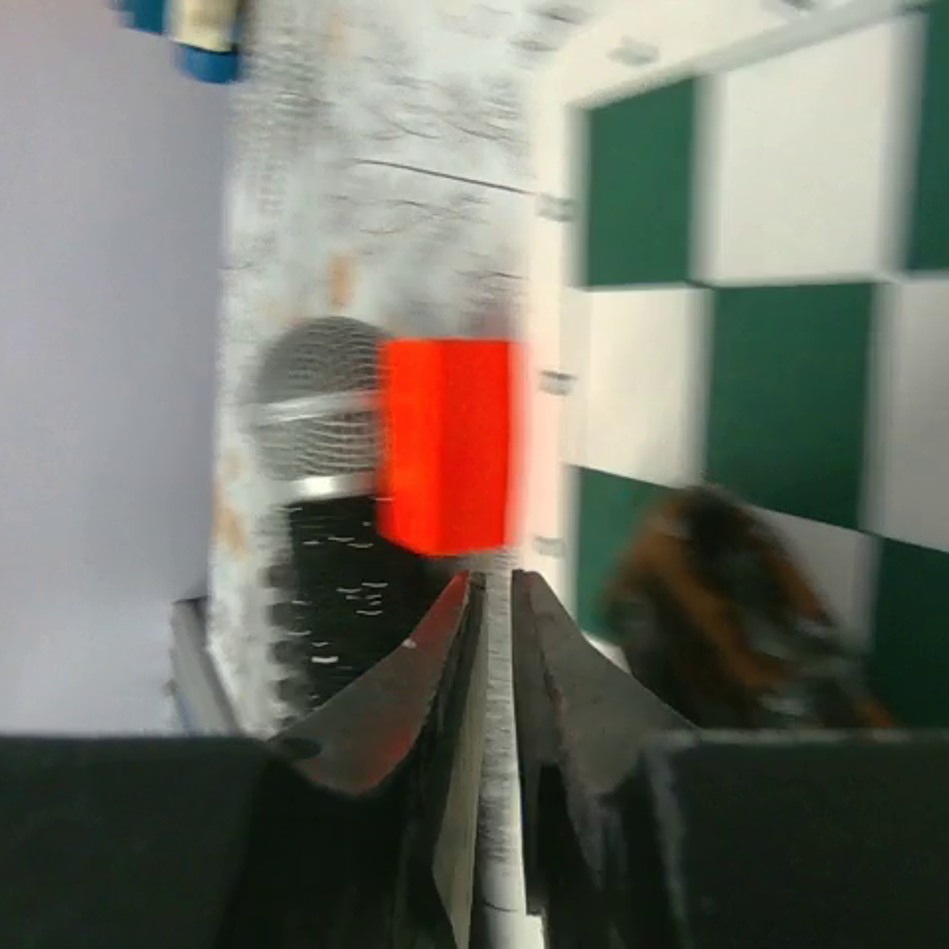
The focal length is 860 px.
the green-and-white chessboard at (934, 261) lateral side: right
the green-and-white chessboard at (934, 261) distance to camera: 4.5 inches
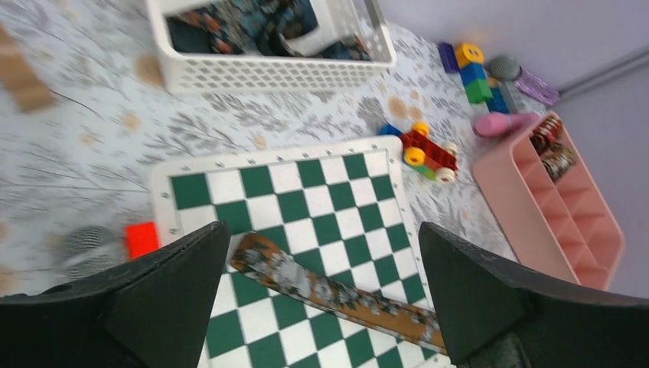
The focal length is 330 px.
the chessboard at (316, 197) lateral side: left
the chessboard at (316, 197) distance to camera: 16.5 inches
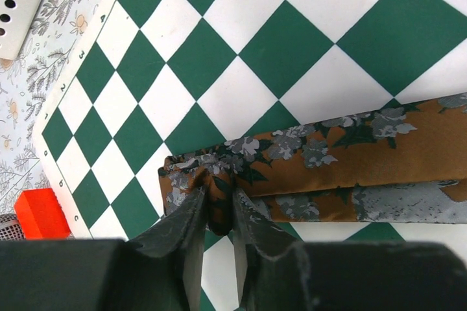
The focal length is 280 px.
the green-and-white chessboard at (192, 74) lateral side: left
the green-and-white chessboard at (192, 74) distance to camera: 6.9 inches
